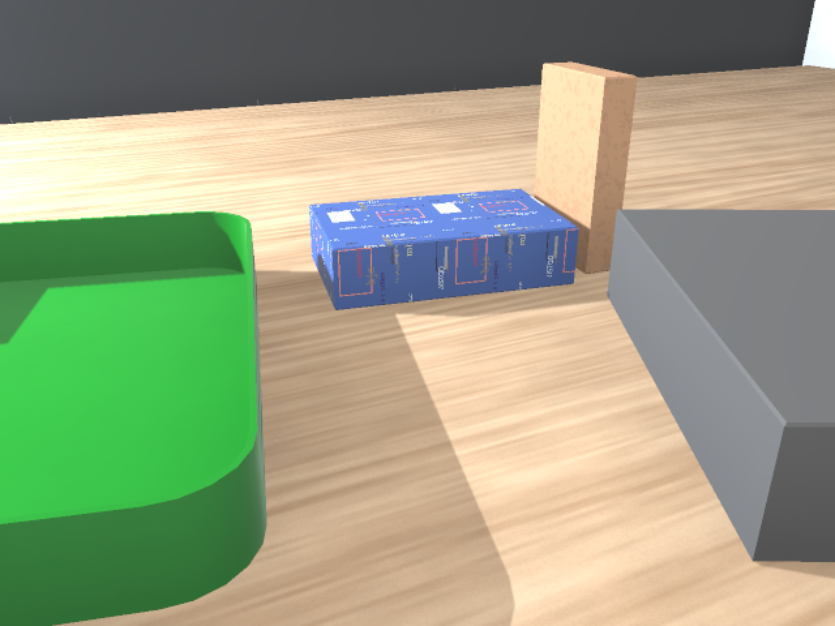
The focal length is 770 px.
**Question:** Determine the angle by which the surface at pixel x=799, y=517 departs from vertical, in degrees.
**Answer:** 0 deg

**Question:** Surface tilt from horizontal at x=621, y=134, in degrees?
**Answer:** 90 deg

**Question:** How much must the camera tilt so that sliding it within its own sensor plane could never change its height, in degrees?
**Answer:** 65 deg

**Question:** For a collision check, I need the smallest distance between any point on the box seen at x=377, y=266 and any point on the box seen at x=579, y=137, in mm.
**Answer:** 6 mm

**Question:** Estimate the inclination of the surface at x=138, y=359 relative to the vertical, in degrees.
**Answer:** 90 deg

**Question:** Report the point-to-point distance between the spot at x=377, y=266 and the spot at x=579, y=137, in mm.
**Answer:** 114 mm

